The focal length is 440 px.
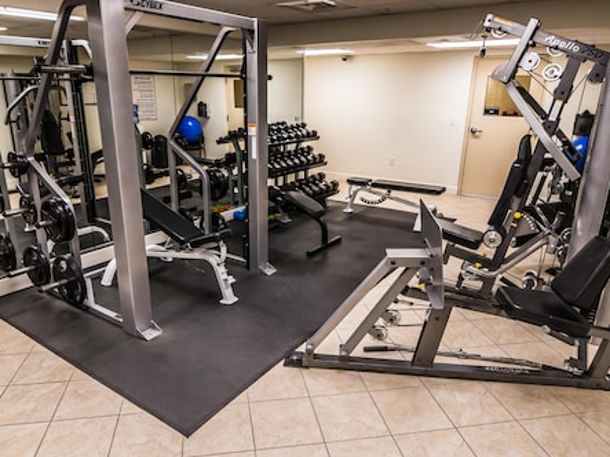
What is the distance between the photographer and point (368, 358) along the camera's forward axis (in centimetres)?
266

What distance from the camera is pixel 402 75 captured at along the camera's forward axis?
7.18 m

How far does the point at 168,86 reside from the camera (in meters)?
5.33

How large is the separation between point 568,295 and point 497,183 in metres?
4.80

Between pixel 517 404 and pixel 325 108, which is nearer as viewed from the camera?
pixel 517 404

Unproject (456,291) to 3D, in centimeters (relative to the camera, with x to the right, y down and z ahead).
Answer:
(106, 45, 323)

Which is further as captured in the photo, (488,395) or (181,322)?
(181,322)

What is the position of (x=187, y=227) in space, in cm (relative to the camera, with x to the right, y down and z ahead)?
(-95, -1, 348)

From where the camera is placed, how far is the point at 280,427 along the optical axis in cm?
212

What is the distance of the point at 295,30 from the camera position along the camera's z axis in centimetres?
602

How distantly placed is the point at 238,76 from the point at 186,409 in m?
2.56

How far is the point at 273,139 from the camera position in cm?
528

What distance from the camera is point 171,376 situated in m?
2.45

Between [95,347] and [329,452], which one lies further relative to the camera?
[95,347]

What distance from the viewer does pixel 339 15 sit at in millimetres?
5379

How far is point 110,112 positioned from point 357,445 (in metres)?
2.15

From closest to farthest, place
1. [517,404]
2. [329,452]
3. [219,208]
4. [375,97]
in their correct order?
[329,452] → [517,404] → [219,208] → [375,97]

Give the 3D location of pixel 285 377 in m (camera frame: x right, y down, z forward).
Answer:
(-0.12, 0.85, 2.50)

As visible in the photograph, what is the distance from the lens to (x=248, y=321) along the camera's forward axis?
3.09 metres

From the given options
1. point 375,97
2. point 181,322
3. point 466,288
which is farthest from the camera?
point 375,97

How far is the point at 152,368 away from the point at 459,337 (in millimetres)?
1998

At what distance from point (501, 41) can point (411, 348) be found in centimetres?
477

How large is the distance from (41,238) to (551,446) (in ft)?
11.0
